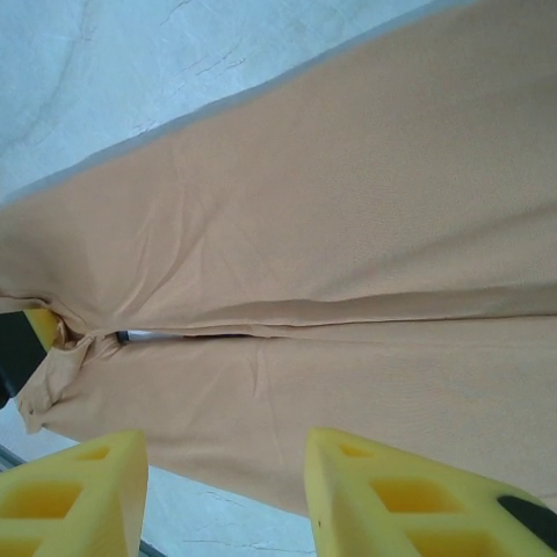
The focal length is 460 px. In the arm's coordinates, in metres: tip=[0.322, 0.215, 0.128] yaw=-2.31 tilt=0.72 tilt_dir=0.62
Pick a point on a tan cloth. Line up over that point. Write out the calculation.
Tan cloth: pixel (382, 217)
Going straight down, the gripper lands at: (417, 295)
Gap right in the picture ≈ -0.016 m
Gap up in the picture ≈ 0.030 m
Picture right, in the arm's axes = (cos(yaw), sin(yaw)) = (cos(-2.31), sin(-2.31)) = (-0.674, -0.739)
Picture up, in the arm's axes = (-sin(yaw), cos(yaw)) = (0.739, -0.674)
Move = gap right × picture right + gap up × picture up = -0.016 × (-0.674, -0.739) + 0.030 × (0.739, -0.674) = (0.033, -0.008) m
New position = tip + move = (0.322, 0.215) + (0.033, -0.008) = (0.355, 0.207) m
Distance to move = √(0.033² + (-0.008)²) = 0.034 m
Lined up to begin with (within 0.02 m)? 0.034 ≥ 0.02, so no
